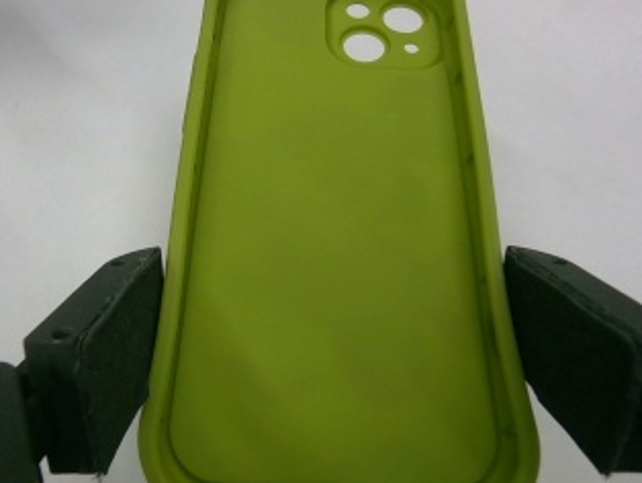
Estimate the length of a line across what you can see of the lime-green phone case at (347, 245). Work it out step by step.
Physical span ≈ 6.4 cm
Endpoints: (170, 245), (497, 245)
Span in the image = 497 − 170 = 327 px
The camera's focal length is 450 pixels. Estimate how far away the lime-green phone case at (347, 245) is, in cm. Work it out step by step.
Distance from the camera = focal length × physical span / span in the image = 450 × 6.4 / 327 = 8.8 cm
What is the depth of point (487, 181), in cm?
9.2
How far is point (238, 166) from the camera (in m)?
0.098
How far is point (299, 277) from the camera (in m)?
0.089
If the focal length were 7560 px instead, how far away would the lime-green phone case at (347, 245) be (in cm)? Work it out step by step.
Distance from the camera = focal length × physical span / span in the image = 7560 × 6.4 / 327 = 148.0 cm
